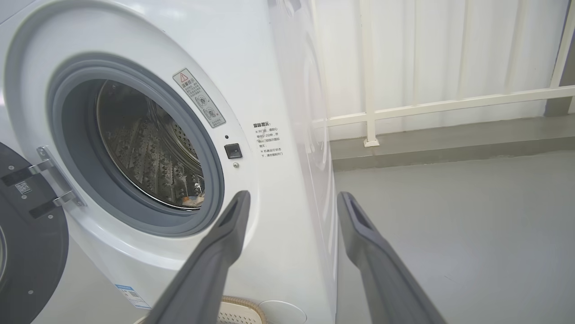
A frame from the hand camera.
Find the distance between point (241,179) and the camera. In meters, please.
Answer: 0.343m
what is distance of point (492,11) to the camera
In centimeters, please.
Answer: 82.1cm
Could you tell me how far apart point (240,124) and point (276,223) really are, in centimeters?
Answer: 16.1cm
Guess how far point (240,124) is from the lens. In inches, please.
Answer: 10.9in
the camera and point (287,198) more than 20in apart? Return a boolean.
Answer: false
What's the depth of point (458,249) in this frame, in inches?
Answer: 23.9in
